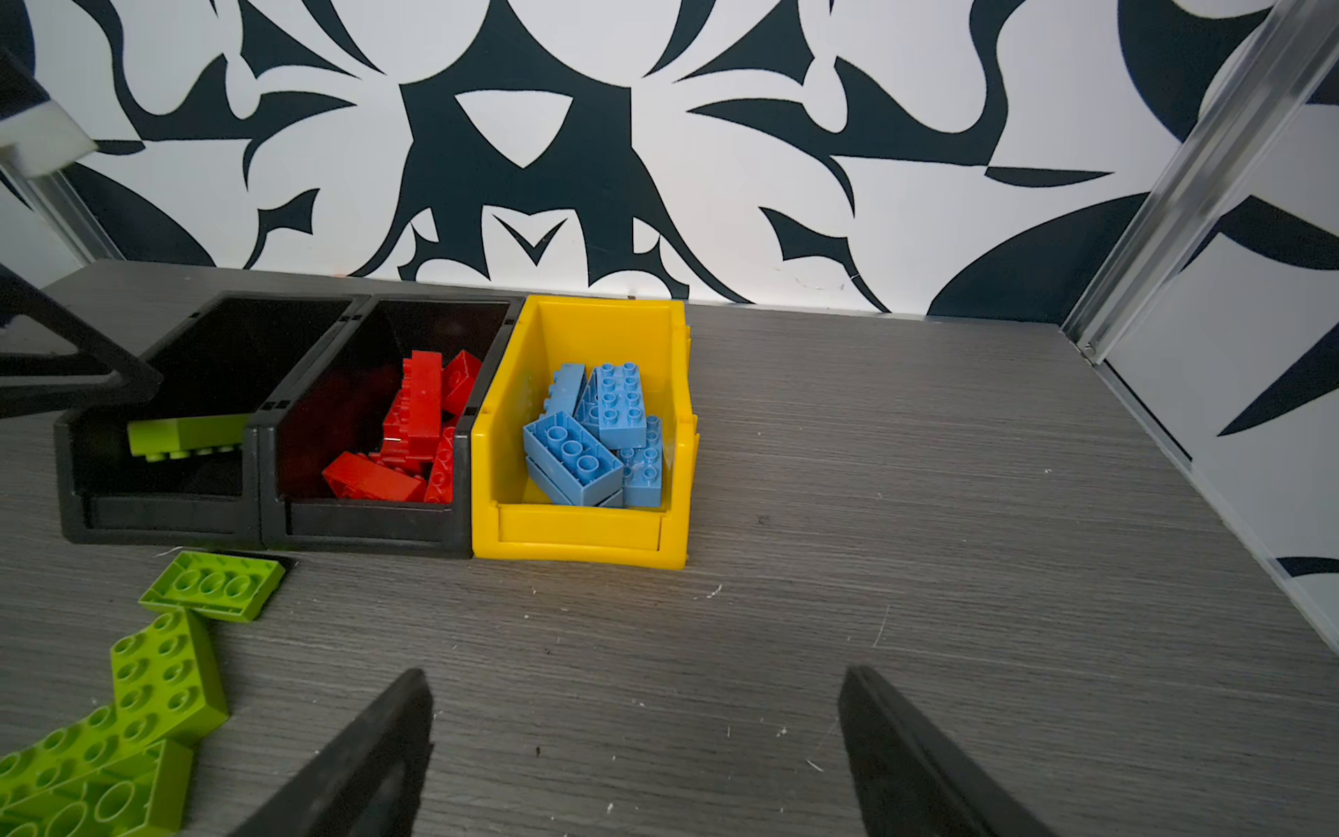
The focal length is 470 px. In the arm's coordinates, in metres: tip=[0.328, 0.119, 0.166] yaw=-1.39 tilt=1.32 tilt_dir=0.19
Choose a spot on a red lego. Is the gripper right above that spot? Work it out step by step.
Red lego: at (462, 370)
Going straight down, the gripper lands: below the image
Error right in the image ~ -0.133 m
Error up in the image ~ 0.247 m
Image right, in the arm's axes = (cos(yaw), sin(yaw)) = (cos(-1.39), sin(-1.39)) = (0.180, -0.984)
Image up, in the arm's axes = (-sin(yaw), cos(yaw)) = (0.984, 0.180)
Move = error right * image right + error up * image up = -0.133 * (0.180, -0.984) + 0.247 * (0.984, 0.180) = (0.219, 0.175) m
Goal = tip + move = (0.328, 0.119) + (0.219, 0.175) = (0.547, 0.294) m
Distance to move = sqrt(0.219**2 + 0.175**2) = 0.280 m
Lined up (within 0.02 m)? 0.280 >= 0.02, so no
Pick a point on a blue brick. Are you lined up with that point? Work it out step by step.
Blue brick: at (583, 472)
Going straight down, the gripper lands: below the image
Error right in the image ~ -0.036 m
Error up in the image ~ 0.153 m
Image right, in the arm's axes = (cos(yaw), sin(yaw)) = (cos(-1.39), sin(-1.39)) = (0.180, -0.984)
Image up, in the arm's axes = (-sin(yaw), cos(yaw)) = (0.984, 0.180)
Move = error right * image right + error up * image up = -0.036 * (0.180, -0.984) + 0.153 * (0.984, 0.180) = (0.144, 0.063) m
Goal = tip + move = (0.328, 0.119) + (0.144, 0.063) = (0.472, 0.182) m
Distance to move = sqrt(0.144**2 + 0.063**2) = 0.157 m
Lined up (within 0.02 m)? 0.157 >= 0.02, so no
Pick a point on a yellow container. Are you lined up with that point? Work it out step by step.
Yellow container: at (593, 333)
Going straight down, the gripper lands: below the image
Error right in the image ~ -0.037 m
Error up in the image ~ 0.274 m
Image right, in the arm's axes = (cos(yaw), sin(yaw)) = (cos(-1.39), sin(-1.39)) = (0.180, -0.984)
Image up, in the arm's axes = (-sin(yaw), cos(yaw)) = (0.984, 0.180)
Move = error right * image right + error up * image up = -0.037 * (0.180, -0.984) + 0.274 * (0.984, 0.180) = (0.263, 0.086) m
Goal = tip + move = (0.328, 0.119) + (0.263, 0.086) = (0.591, 0.205) m
Distance to move = sqrt(0.263**2 + 0.086**2) = 0.277 m
Lined up (within 0.02 m)? 0.277 >= 0.02, so no
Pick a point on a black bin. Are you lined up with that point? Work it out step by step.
Black bin: at (253, 338)
Going straight down, the gripper lands: below the image
Error right in the image ~ -0.312 m
Error up in the image ~ 0.291 m
Image right, in the arm's axes = (cos(yaw), sin(yaw)) = (cos(-1.39), sin(-1.39)) = (0.180, -0.984)
Image up, in the arm's axes = (-sin(yaw), cos(yaw)) = (0.984, 0.180)
Move = error right * image right + error up * image up = -0.312 * (0.180, -0.984) + 0.291 * (0.984, 0.180) = (0.230, 0.359) m
Goal = tip + move = (0.328, 0.119) + (0.230, 0.359) = (0.558, 0.478) m
Distance to move = sqrt(0.230**2 + 0.359**2) = 0.426 m
Lined up (within 0.02 m)? 0.426 >= 0.02, so no
